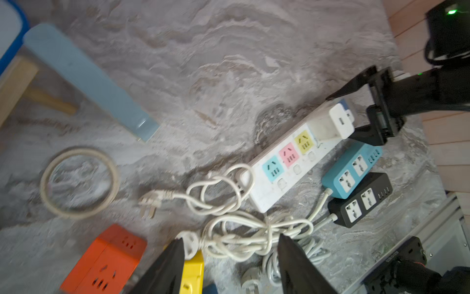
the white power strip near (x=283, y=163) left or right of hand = Right.
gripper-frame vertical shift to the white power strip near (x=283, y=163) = Down: 7.0 cm.
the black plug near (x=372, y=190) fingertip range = 41.1 cm.
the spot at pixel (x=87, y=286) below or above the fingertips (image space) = Below.
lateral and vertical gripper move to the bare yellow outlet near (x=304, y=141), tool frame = Right: 14.3 cm, down: 4.3 cm.
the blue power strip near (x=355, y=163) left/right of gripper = Right.
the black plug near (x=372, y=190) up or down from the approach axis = Down.
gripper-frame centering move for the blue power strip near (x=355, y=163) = Right: 26.8 cm, down: 9.6 cm.
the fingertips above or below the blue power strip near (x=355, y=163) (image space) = Below.
